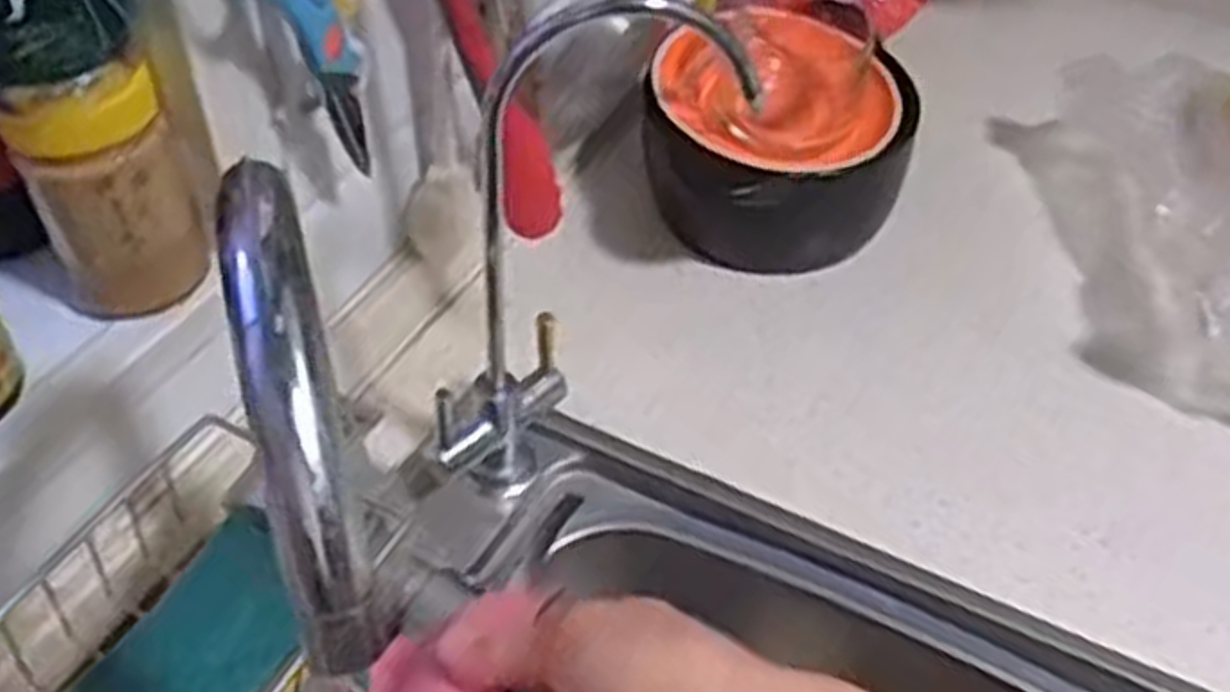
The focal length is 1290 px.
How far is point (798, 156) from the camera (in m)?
0.791
